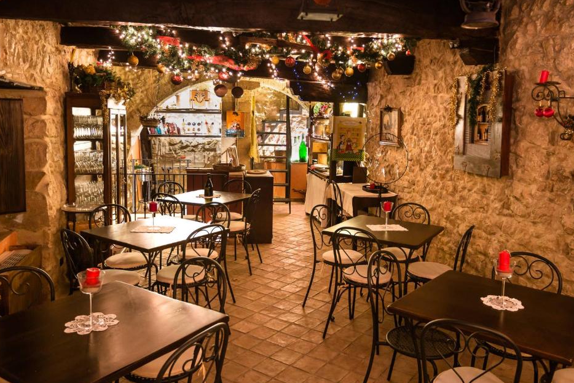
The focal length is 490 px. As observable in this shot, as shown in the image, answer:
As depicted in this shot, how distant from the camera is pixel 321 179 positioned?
7642mm

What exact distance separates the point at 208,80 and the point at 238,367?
265 inches

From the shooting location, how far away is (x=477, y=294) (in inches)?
112

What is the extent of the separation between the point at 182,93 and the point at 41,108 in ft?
20.5

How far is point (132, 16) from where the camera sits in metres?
3.53

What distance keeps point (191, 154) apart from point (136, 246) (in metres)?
7.45

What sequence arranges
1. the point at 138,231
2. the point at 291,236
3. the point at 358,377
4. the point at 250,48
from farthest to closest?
the point at 291,236 > the point at 250,48 > the point at 138,231 > the point at 358,377

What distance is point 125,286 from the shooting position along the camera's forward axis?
2865 millimetres

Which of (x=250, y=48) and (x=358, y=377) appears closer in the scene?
(x=358, y=377)

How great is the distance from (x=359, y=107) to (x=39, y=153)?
5.00 meters

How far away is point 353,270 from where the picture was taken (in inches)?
150

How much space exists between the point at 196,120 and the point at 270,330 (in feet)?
24.6

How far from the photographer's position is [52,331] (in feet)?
7.25

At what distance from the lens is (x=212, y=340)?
373 centimetres

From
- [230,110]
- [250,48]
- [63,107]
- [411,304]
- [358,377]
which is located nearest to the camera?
[411,304]

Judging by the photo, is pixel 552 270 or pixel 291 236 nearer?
pixel 552 270

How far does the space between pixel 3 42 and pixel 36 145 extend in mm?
1107

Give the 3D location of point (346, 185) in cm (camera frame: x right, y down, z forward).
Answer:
(83, -9, 682)

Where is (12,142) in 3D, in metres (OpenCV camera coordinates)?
(-2.42, -0.43, 4.30)

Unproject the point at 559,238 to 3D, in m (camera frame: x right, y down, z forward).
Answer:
(1.99, 0.34, 3.64)

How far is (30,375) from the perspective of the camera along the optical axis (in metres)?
1.83

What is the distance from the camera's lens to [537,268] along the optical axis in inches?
152

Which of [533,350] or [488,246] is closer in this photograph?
[533,350]
